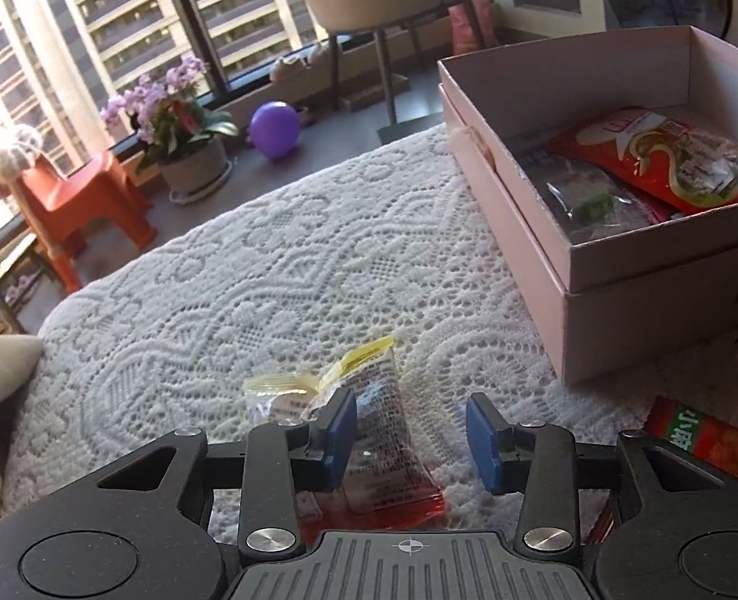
the surface at (x=585, y=11) z-depth (m)	1.5
farther one between the surface at (x=709, y=109) and the surface at (x=75, y=56)	surface at (x=75, y=56)
distance camera to the surface at (x=228, y=263) (m)	0.3
